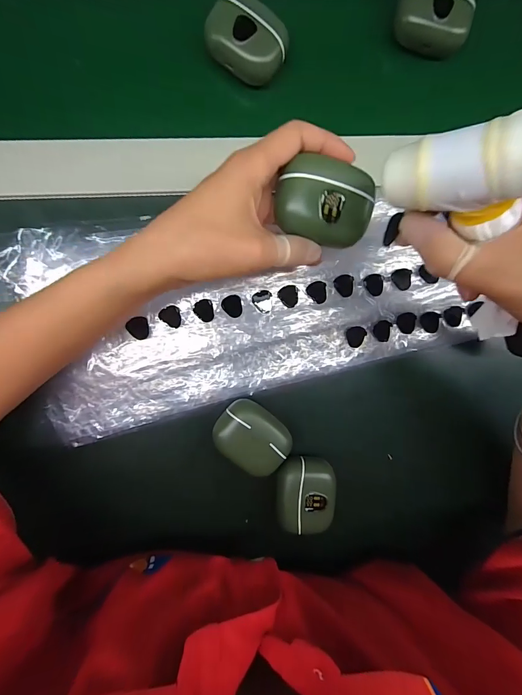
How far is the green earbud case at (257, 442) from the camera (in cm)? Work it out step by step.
Endpoints: (222, 413), (282, 463)
True span ~ 6.2 cm
Span in pixels = sqrt((282 - 222)**2 + (463 - 413)**2) = 78 px
Focal length ~ 340 px
Depth = focal length * true span / span in pixels = 340 * 6.2 / 78 = 27.0 cm
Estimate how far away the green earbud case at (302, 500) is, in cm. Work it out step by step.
Endpoints: (306, 456), (306, 535)
True span ~ 6.3 cm
Span in pixels = 535 - 456 = 79 px
Depth = focal length * true span / span in pixels = 340 * 6.3 / 79 = 27.1 cm
